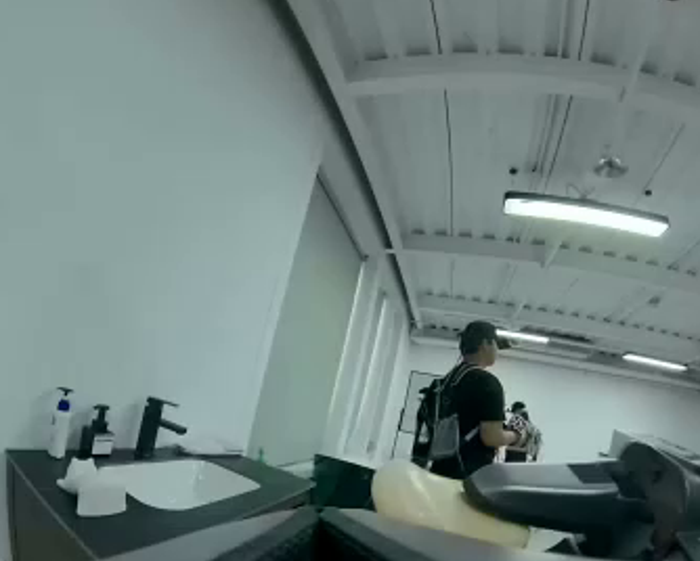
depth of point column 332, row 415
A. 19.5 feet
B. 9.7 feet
B.
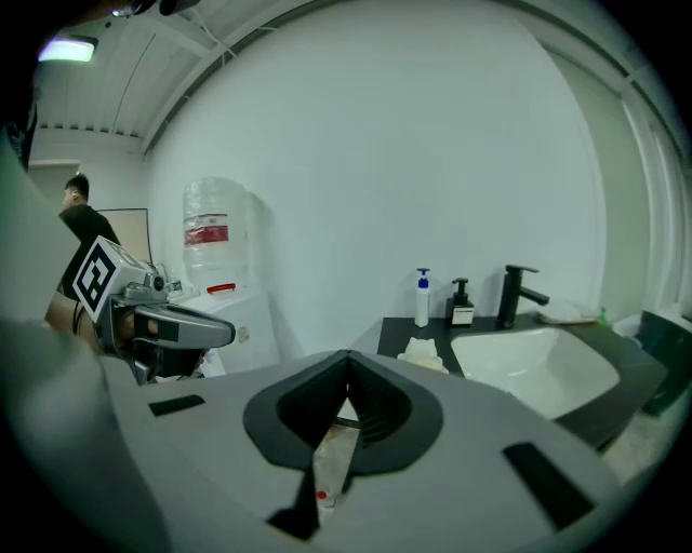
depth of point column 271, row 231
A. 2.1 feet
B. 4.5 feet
A.
